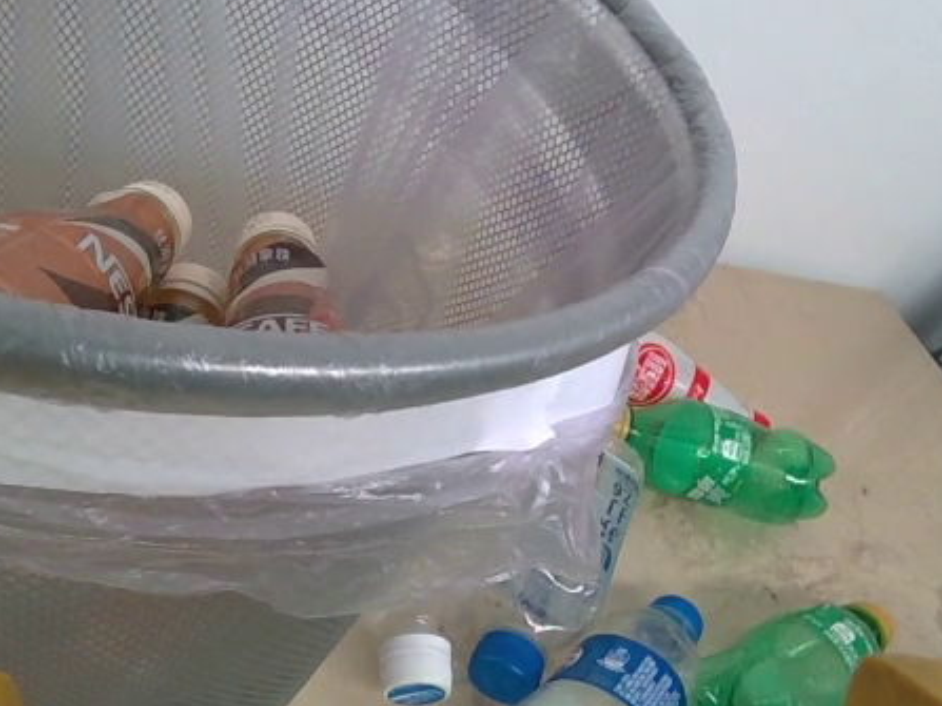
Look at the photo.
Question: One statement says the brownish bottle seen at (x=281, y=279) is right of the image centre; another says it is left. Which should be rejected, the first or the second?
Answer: the first

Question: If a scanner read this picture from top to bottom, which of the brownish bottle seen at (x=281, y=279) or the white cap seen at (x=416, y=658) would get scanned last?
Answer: the white cap

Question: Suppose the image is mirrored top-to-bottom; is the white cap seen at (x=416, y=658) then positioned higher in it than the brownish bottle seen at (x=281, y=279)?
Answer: yes

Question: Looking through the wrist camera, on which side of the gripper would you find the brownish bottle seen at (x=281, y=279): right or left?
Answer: left

